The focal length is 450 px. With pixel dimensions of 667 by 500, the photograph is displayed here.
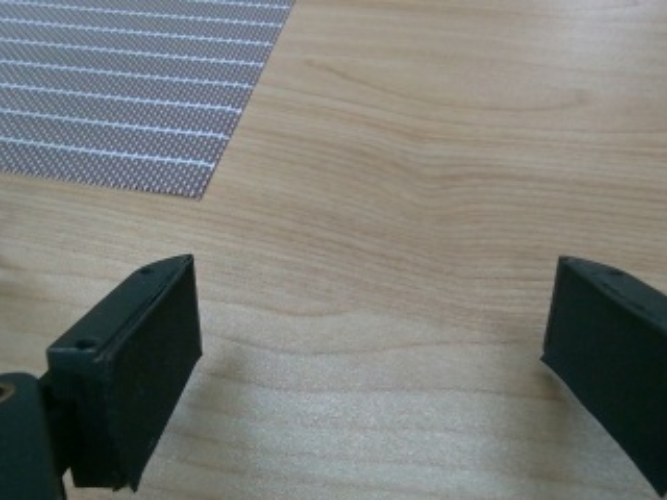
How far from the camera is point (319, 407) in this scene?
0.10 m

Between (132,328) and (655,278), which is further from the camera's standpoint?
(655,278)

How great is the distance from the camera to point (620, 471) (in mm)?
96

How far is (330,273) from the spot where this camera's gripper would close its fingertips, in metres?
0.01

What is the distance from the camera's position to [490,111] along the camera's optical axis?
0.15m

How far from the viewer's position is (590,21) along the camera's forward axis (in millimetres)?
175

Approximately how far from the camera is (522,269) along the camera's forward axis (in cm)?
12.1

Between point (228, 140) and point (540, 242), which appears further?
point (228, 140)

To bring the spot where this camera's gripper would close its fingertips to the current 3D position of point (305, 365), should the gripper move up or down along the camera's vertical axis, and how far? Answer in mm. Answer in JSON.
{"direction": "down", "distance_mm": 21}

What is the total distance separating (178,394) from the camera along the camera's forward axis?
8.1 centimetres

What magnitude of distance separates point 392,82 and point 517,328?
3.74 inches

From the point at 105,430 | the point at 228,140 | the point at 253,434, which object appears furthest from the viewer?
the point at 228,140

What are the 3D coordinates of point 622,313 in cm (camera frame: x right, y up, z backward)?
(4.5, -1.0, -7.1)

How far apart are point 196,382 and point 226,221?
0.05 m

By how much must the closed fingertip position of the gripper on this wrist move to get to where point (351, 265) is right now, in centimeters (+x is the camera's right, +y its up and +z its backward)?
(-0.4, 0.2, -1.0)

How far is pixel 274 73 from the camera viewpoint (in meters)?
0.16

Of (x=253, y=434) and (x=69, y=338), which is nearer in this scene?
(x=69, y=338)

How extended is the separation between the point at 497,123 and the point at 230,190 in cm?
8.8

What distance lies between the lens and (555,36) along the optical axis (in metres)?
0.17

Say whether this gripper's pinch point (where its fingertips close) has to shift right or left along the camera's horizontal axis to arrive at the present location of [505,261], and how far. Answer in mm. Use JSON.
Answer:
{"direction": "right", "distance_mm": 38}

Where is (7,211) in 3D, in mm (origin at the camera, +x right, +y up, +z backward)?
(-99, 12, -136)

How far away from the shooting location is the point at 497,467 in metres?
0.10

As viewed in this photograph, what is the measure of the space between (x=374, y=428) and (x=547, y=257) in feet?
0.21

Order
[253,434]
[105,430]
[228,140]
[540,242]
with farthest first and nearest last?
[228,140] > [540,242] > [253,434] > [105,430]

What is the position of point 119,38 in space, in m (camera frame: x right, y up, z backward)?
(-0.085, 0.084, -0.178)

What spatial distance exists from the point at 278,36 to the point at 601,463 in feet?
0.56
